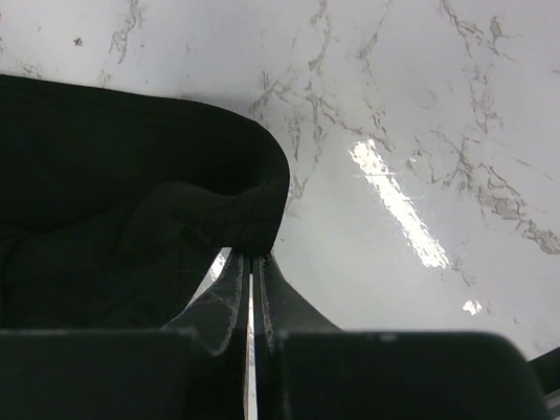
Kindly provide the distance between the spot at pixel (95, 248) and the spot at pixel (518, 277).
a) 18.0 centimeters
b) 25.5 centimeters
Answer: b
So how far away from us is the spot at pixel (277, 87) in this picture?
a) 6.9 centimeters
b) 23.5 centimeters
c) 43.1 centimeters
d) 12.8 centimeters
Answer: b
What's the range from the camera to the spot at pixel (95, 248)?
a) 25.7 centimeters
b) 12.8 centimeters
Answer: a
What depth would a depth sensor at the camera report for the spot at pixel (475, 327)?
a) 24.6 centimeters
b) 48.2 centimeters
Answer: a
How far is the spot at pixel (509, 252) from me, looking through this camera?
a) 23.8 centimeters
b) 11.1 centimeters
Answer: a
Check whether the distance from the camera to the spot at pixel (48, 58) exceeds 50 centimeters.
a) Yes
b) No
Answer: b
